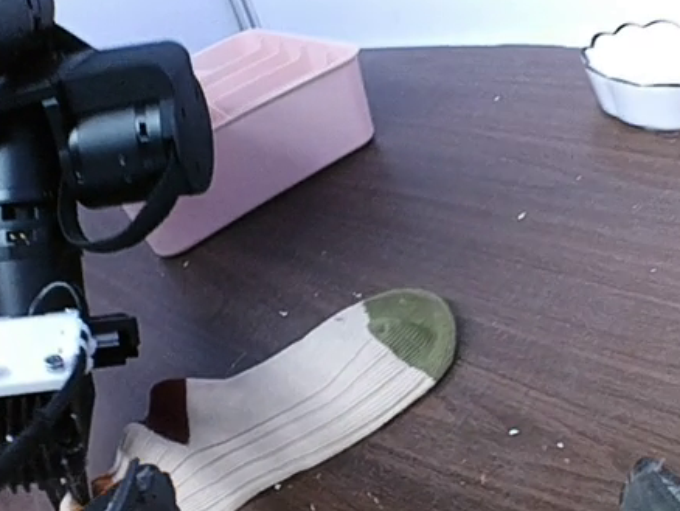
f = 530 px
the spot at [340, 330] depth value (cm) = 29.1
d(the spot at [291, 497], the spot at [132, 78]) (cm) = 19.5
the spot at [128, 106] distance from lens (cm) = 20.6
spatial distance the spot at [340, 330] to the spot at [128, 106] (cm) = 16.2
